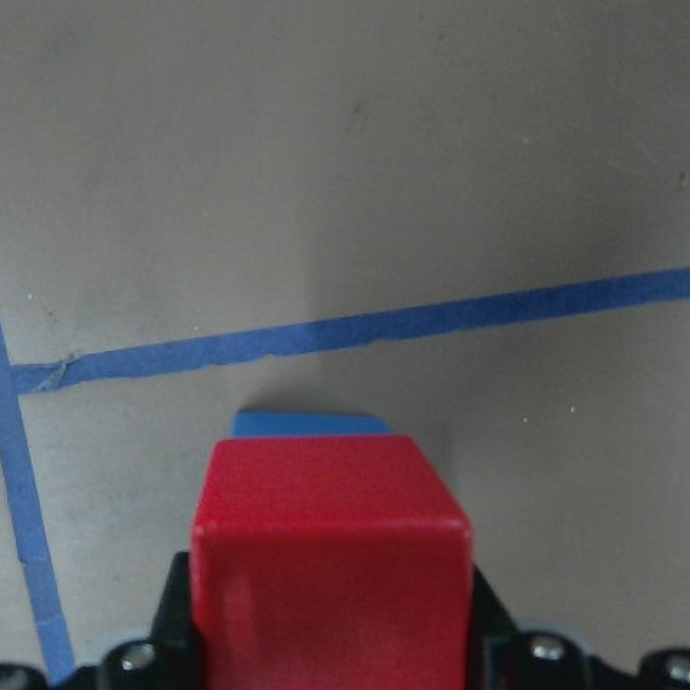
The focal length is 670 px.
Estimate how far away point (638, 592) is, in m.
0.23
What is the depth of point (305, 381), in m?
0.21
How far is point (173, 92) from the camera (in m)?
0.20
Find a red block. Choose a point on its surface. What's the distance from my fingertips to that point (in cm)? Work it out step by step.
Where the fingertips would meet: at (319, 585), depth ~ 16.0 cm
Red block: at (332, 542), depth ~ 11.6 cm
Ahead = object depth - fingertip depth = 11.6 - 16.0 = -4.4 cm
Right of the fingertips ~ -0.1 cm
Down from the fingertips ~ -2.3 cm
Straight-line distance = sqrt(ahead**2 + right**2 + down**2) = sqrt((-4.4)**2 + (-0.1)**2 + (-2.3)**2) = 5.0 cm
